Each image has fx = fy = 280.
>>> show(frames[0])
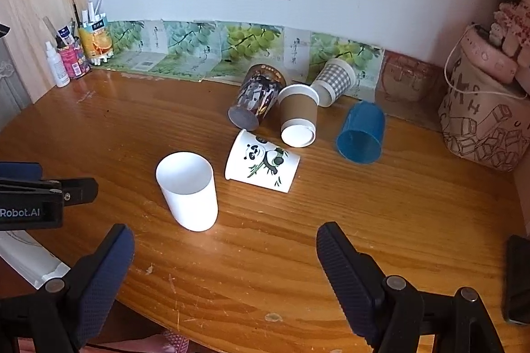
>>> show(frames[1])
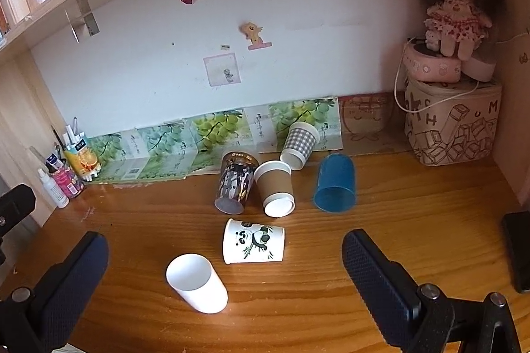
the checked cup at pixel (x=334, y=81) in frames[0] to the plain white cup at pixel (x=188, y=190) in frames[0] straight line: 341 mm
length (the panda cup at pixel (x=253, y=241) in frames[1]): 90 mm
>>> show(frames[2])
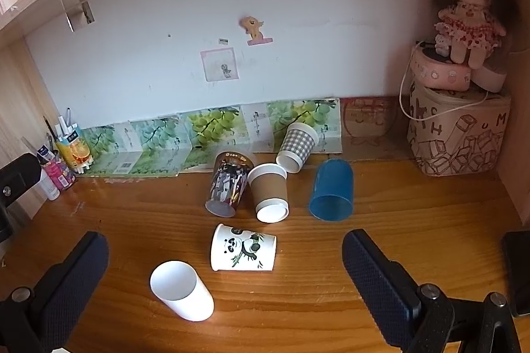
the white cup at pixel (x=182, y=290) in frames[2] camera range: 318 mm
